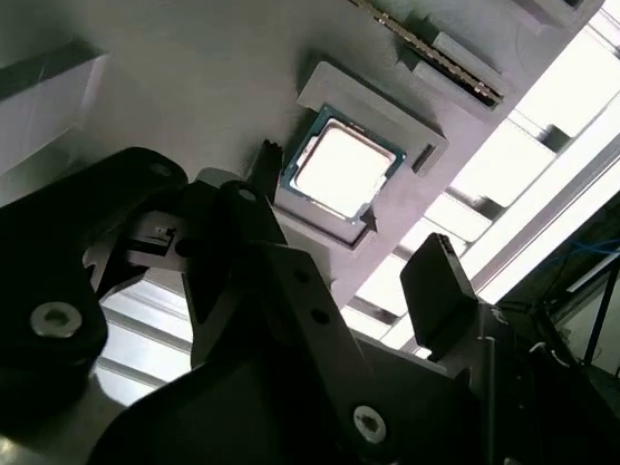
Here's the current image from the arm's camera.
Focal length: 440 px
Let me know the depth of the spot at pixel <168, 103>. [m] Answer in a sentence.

The spot at pixel <168, 103> sits 0.174 m from the camera.

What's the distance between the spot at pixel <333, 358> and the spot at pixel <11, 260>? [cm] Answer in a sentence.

The actual distance between the spot at pixel <333, 358> and the spot at pixel <11, 260> is close to 5.3 cm.

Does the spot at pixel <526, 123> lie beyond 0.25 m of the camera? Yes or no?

No

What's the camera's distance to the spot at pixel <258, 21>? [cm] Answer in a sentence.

Seen from the camera, the spot at pixel <258, 21> lies at a depth of 15.7 cm.

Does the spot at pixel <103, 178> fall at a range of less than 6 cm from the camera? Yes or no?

No

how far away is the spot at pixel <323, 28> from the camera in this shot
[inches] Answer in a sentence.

The distance from the camera to the spot at pixel <323, 28> is 6.2 in.

